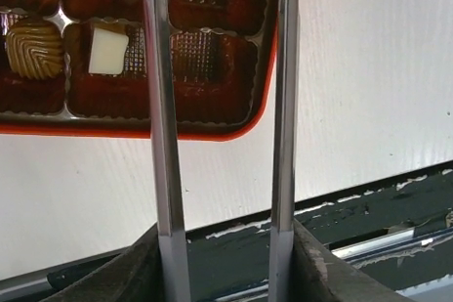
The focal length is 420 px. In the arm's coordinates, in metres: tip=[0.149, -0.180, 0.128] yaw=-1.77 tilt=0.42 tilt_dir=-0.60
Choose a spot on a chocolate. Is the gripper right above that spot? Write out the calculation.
Chocolate: pixel (32, 38)
Where the gripper would land: (205, 147)
Error right in the image ≈ -0.077 m
Error up in the image ≈ 0.049 m
Image right, in the arm's axes = (cos(yaw), sin(yaw)) = (cos(-1.77), sin(-1.77)) = (-0.198, -0.980)
Image up, in the arm's axes = (-sin(yaw), cos(yaw)) = (0.980, -0.198)
Move = error right × image right + error up × image up = -0.077 × (-0.198, -0.980) + 0.049 × (0.980, -0.198) = (0.063, 0.066) m
Goal = tip + move = (0.149, -0.180) + (0.063, 0.066) = (0.212, -0.114) m
Distance to move = √(0.063² + 0.066²) = 0.091 m
Lined up (within 0.02 m)? 0.091 ≥ 0.02, so no
